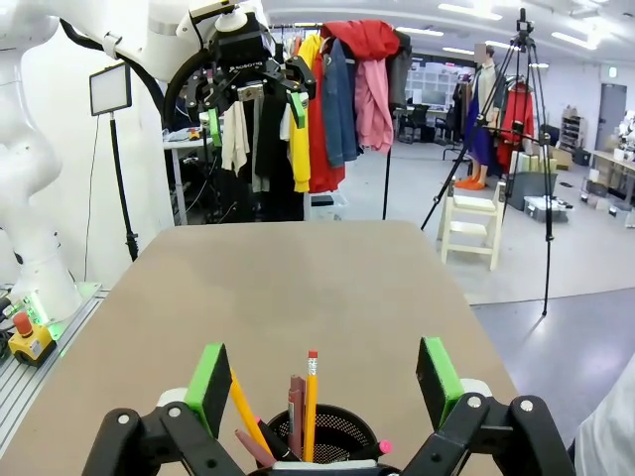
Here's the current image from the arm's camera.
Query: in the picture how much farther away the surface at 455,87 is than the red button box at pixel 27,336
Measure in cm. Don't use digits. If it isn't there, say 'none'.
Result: Four hundred fifty-nine centimetres
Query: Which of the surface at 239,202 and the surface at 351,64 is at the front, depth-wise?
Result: The surface at 351,64
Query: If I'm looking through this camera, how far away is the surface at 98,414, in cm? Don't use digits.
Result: Thirty-three centimetres
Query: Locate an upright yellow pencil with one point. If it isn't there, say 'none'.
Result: 311,399
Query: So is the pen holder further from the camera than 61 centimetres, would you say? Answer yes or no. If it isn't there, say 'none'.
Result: No
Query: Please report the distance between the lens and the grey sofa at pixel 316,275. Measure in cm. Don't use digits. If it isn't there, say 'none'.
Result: none
